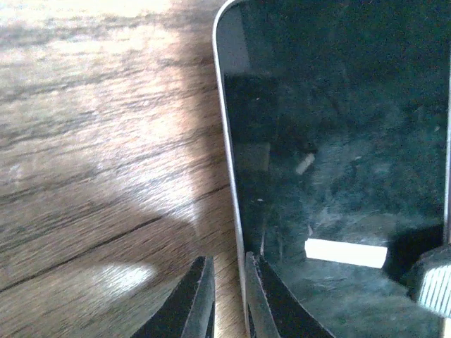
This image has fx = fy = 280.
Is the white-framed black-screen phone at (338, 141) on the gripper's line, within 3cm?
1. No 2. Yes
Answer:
1. No
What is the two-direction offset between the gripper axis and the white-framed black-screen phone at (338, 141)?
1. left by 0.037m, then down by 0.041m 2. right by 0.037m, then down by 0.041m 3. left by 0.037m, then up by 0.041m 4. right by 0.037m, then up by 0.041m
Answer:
4. right by 0.037m, then up by 0.041m
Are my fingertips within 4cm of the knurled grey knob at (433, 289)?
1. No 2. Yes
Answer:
1. No
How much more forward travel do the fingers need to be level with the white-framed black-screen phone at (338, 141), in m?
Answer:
0.018m.
